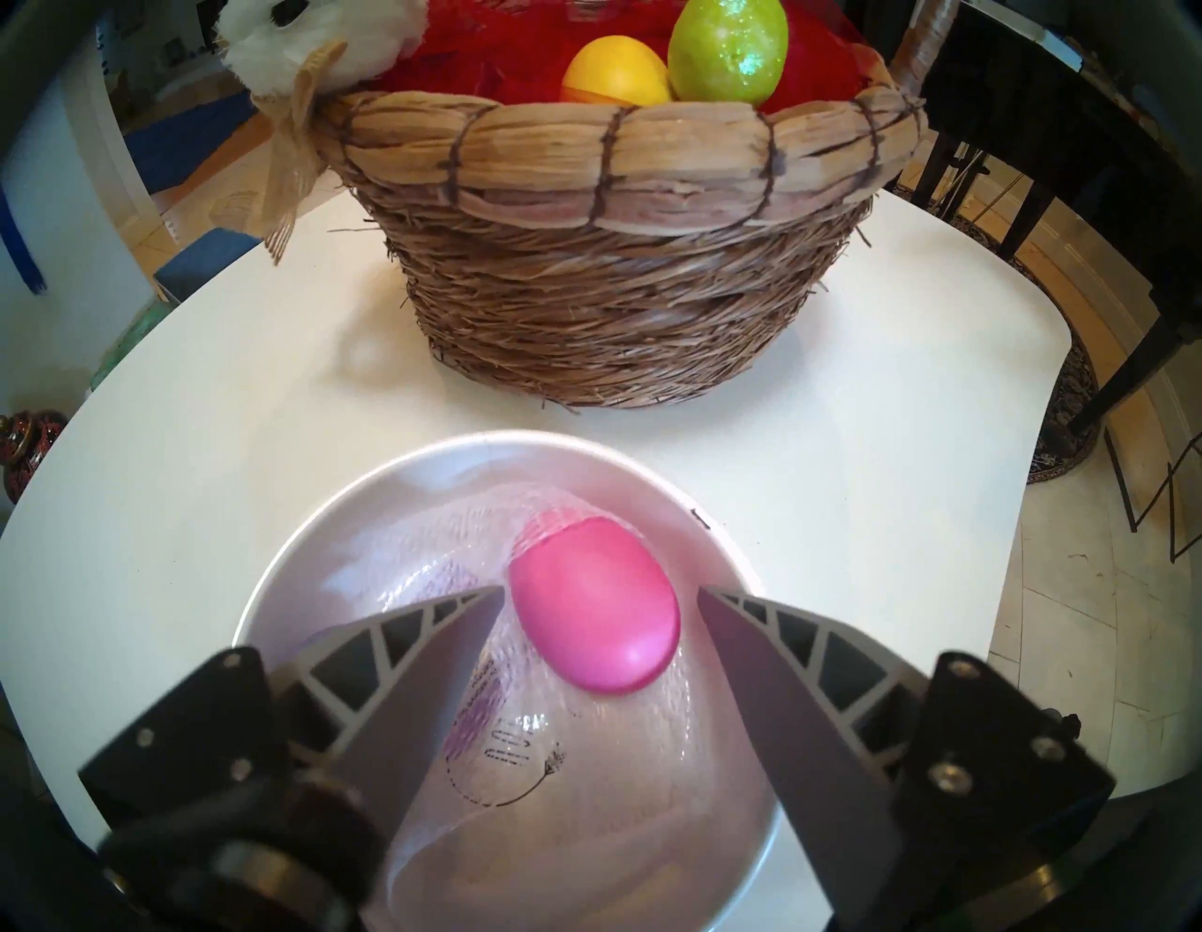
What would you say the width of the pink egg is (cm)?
4.3 cm
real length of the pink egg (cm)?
6.2 cm
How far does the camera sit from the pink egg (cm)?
11.7 cm
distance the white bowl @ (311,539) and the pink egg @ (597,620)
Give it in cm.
8.3 cm
